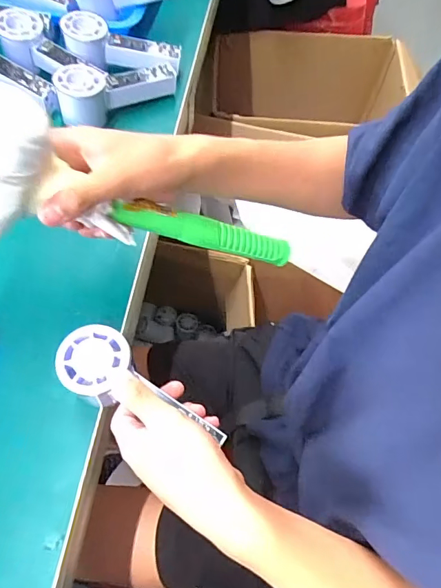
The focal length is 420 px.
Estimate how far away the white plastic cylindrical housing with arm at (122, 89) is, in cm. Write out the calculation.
Endpoints: (52, 83), (176, 86)
Actual span: about 15.4 cm
Apparent span = sqrt((176 - 52)^2 + (86 - 83)^2) = 124 px
Distance = focal length * actual span / apparent span = 420 * 15.4 / 124 = 52.2 cm
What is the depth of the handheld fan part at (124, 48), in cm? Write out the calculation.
Endpoints: (59, 24), (179, 71)
Actual span: about 16.9 cm
Apparent span = sqrt((179 - 59)^2 + (71 - 24)^2) = 129 px
Distance = focal length * actual span / apparent span = 420 * 16.9 / 129 = 55.0 cm
